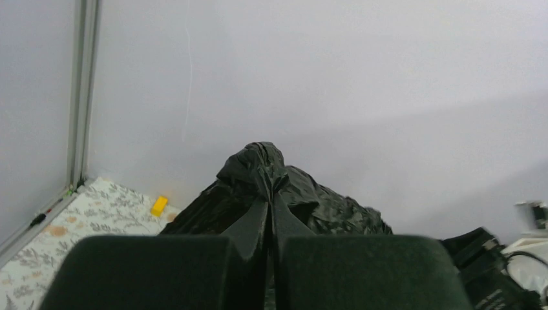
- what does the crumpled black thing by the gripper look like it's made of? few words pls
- thin, shiny plastic or fabric
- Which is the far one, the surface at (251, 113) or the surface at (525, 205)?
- The surface at (251, 113).
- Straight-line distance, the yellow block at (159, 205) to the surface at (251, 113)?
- 37.5 cm.
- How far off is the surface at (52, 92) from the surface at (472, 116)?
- 85.8 cm.
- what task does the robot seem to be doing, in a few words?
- gripping or handling a crumpled black item
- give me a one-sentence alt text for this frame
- A dark gripper reaches toward a crumpled black item on a patterned surface, with a small yellow object nearby and pale walls behind.
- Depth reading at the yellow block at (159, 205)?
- 75.8 cm.
